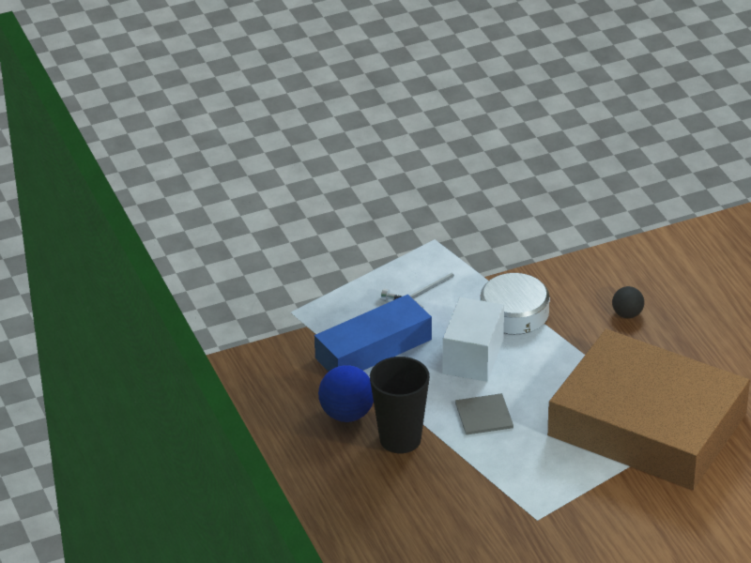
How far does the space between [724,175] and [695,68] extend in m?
0.321

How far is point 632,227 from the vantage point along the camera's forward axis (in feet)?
14.462

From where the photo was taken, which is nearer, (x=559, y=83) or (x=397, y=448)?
(x=397, y=448)

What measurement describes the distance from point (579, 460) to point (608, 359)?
0.132m

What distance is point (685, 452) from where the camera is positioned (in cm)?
298.5

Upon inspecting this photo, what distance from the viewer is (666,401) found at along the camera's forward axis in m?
3.050

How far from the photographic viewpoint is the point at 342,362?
124.14 inches

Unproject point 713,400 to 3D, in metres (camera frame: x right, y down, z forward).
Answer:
(0.392, 0.138, 3.050)

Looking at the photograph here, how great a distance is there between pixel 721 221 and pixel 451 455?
0.562 meters

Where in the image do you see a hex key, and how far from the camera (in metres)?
(431, 286), 3.297 metres

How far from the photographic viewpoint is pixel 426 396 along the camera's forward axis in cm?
303.3

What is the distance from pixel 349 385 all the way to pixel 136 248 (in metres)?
0.621

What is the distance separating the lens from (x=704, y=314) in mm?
3254

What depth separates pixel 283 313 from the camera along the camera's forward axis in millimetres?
4249

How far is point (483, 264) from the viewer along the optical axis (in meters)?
4.339

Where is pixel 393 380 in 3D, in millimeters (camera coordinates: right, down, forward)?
(21, 115, 3066)

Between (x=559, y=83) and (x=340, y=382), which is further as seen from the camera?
(x=559, y=83)

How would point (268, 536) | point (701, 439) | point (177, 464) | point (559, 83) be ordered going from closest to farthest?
point (268, 536)
point (177, 464)
point (701, 439)
point (559, 83)

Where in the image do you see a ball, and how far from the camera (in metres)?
(345, 393), 3.069 metres
